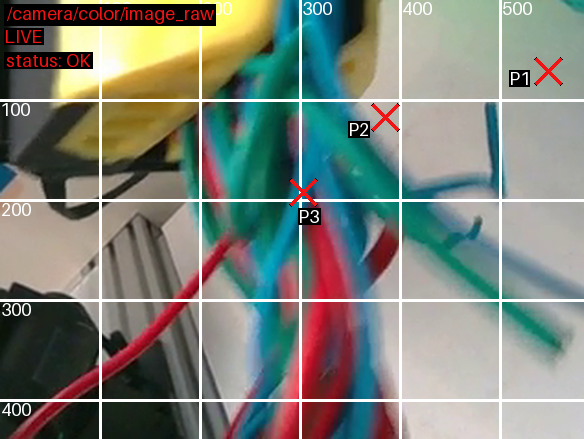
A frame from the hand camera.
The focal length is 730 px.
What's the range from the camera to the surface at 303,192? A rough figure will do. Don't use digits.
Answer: Nine centimetres.
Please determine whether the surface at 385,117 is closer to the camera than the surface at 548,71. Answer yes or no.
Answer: No.
